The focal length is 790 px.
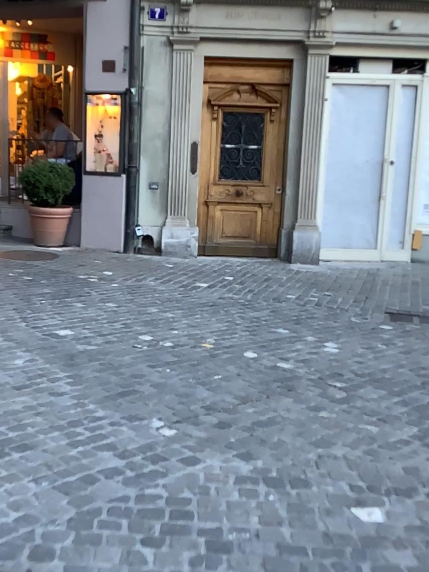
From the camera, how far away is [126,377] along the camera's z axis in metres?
4.35

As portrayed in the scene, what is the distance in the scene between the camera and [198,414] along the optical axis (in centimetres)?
379

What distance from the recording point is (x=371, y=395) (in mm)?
4262

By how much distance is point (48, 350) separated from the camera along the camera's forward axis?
4.79m

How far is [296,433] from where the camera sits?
362cm

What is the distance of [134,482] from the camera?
2.96 metres

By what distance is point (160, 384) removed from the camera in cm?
425

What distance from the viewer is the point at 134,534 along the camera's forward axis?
8.39 feet

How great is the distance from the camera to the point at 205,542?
2.54 meters
